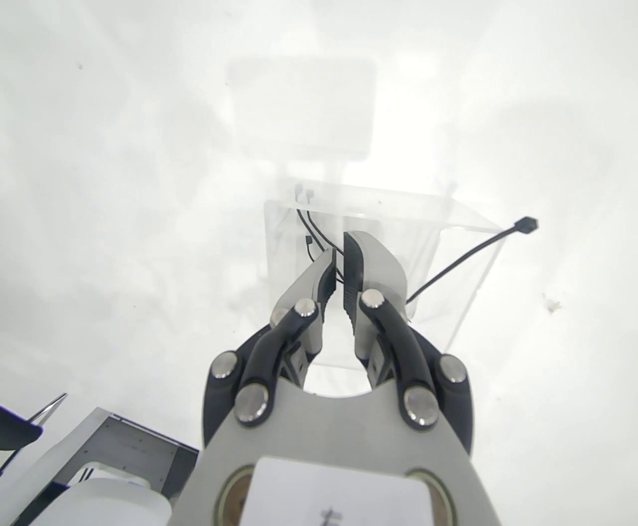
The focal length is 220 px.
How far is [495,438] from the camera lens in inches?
8.84

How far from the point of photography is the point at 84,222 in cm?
14.2

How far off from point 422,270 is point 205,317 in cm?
16.6

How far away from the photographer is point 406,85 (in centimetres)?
9.9

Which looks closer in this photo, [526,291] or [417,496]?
[417,496]

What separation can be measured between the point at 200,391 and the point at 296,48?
0.29m

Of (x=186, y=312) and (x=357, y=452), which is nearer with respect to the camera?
(x=357, y=452)

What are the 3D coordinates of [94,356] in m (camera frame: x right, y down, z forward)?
(-0.224, 0.102, 0.205)

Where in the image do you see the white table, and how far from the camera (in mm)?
[124,149], 120 mm

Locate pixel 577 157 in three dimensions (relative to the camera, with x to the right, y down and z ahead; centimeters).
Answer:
(11.6, -4.3, 10.7)

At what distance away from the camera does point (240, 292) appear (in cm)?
16.0

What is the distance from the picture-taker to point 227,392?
6.5cm

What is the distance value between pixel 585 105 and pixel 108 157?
237 mm

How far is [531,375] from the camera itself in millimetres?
179

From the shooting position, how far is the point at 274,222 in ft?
0.44

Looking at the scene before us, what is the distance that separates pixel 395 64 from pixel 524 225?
84 millimetres

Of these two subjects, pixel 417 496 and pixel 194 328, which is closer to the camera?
pixel 417 496

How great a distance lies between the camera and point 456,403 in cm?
6.2
